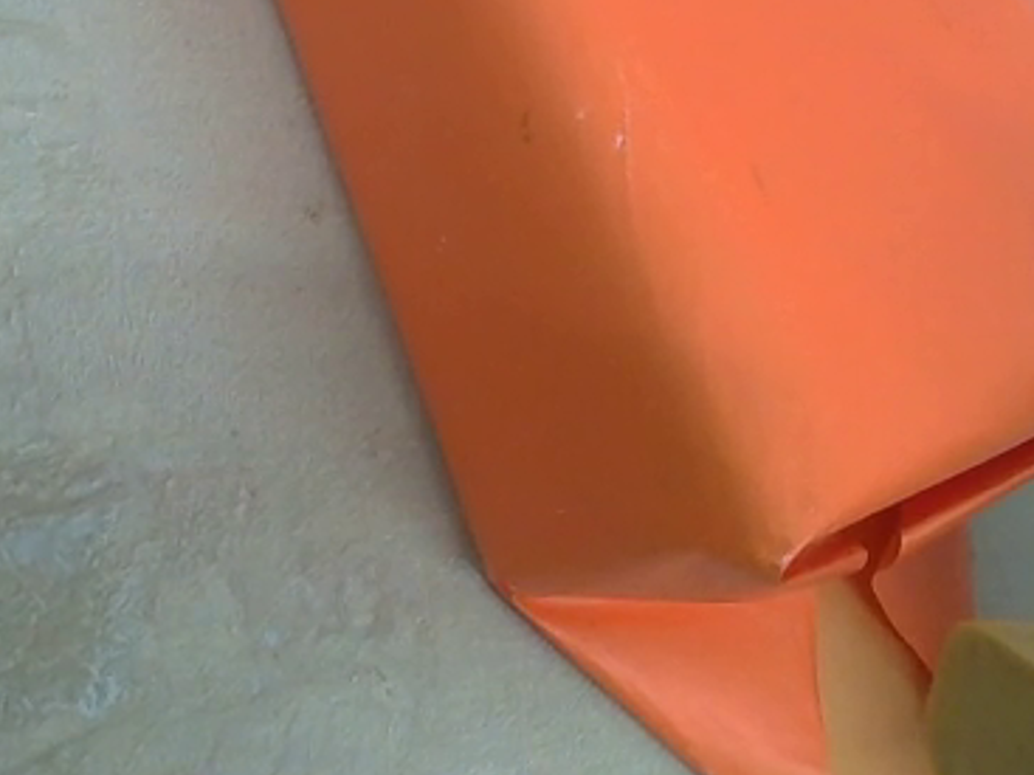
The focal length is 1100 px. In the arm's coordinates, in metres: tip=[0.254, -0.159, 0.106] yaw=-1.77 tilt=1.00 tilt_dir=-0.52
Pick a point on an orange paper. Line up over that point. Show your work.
Orange paper: pixel (773, 232)
Where the gripper would land: (110, 747)
Offset right in the image: about 0.075 m
Offset up in the image: about 0.070 m
Image right, in the arm's axes = (cos(yaw), sin(yaw)) = (cos(-1.77), sin(-1.77)) = (-0.198, -0.980)
Image up, in the arm's axes = (-sin(yaw), cos(yaw)) = (0.980, -0.198)
Move = offset right * image right + offset up * image up = 0.075 * (-0.198, -0.980) + 0.070 * (0.980, -0.198) = (0.054, -0.087) m
Target = tip + move = (0.254, -0.159) + (0.054, -0.087) = (0.308, -0.246) m
Distance to move = sqrt(0.054^2 + (-0.087)^2) = 0.102 m
Lined up before the move (within 0.02 m)? 0.102 >= 0.02, so no
